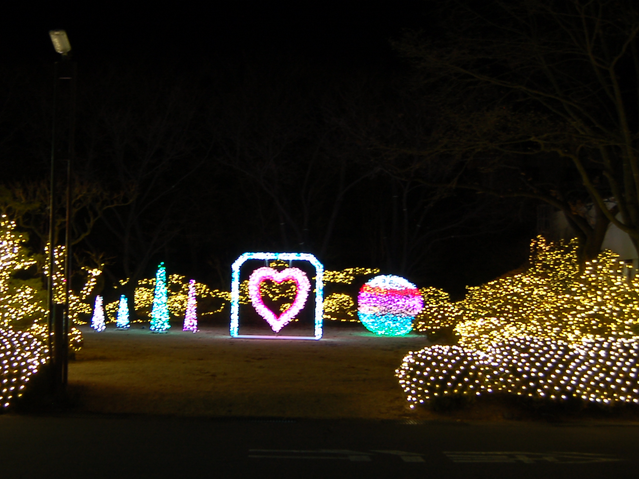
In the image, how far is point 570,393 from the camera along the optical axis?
1123 centimetres

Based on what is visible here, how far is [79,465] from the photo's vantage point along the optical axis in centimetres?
740

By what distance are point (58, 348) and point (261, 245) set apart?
22.7 meters

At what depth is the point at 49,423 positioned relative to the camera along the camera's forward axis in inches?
383

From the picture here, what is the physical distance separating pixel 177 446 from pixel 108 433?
1077 millimetres

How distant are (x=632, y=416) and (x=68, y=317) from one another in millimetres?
8033

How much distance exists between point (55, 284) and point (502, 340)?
683 cm

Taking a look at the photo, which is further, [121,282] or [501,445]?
[121,282]

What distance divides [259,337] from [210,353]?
17.0ft

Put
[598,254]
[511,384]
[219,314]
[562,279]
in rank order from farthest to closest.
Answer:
[219,314], [598,254], [562,279], [511,384]

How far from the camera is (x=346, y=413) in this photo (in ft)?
36.4

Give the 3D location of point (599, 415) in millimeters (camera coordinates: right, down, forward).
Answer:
(3520, 2226, 11138)

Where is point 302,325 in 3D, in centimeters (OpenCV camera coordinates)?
(-60, 291, 2898)

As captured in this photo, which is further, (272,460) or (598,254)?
(598,254)

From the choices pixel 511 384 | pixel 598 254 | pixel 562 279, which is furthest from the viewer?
pixel 598 254

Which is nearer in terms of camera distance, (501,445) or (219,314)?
(501,445)

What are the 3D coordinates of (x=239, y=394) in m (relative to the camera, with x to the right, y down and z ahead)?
(-1.14, 2.22, 12.11)

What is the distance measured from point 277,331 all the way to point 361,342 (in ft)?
11.2

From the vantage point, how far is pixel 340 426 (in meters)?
10.1

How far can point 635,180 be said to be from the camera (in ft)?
58.1

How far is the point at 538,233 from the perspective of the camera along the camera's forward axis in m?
35.6

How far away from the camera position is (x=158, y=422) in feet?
32.9

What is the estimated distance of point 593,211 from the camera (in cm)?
3067
